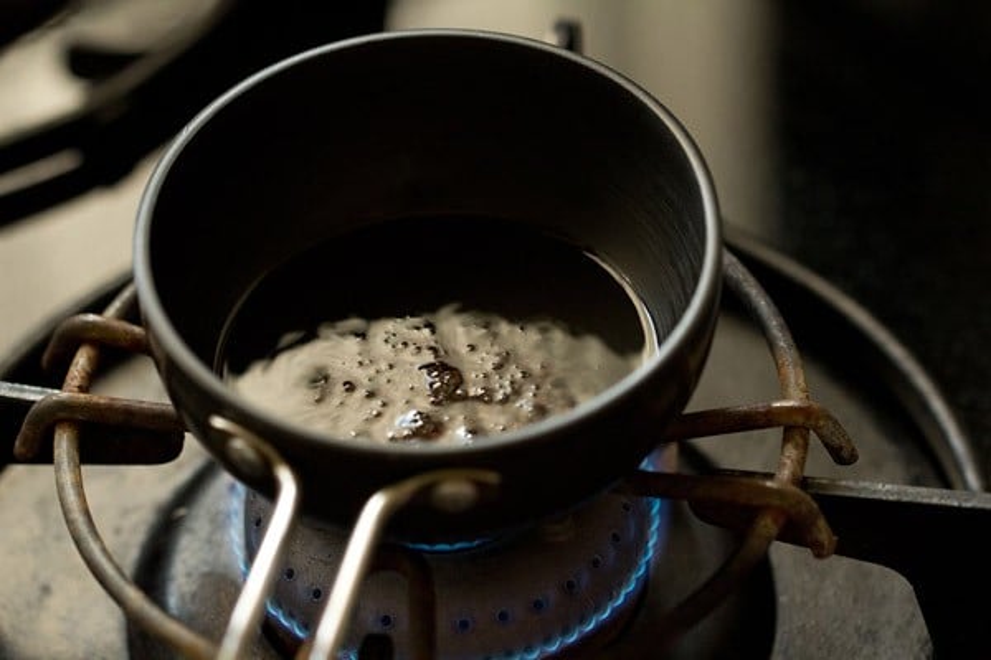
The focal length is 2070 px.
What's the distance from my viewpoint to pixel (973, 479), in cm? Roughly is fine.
Depth: 56 cm.
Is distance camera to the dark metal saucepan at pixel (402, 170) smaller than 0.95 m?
Yes
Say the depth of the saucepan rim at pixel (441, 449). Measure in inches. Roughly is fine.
It's roughly 17 in from the lens.
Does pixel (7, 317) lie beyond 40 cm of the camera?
Yes
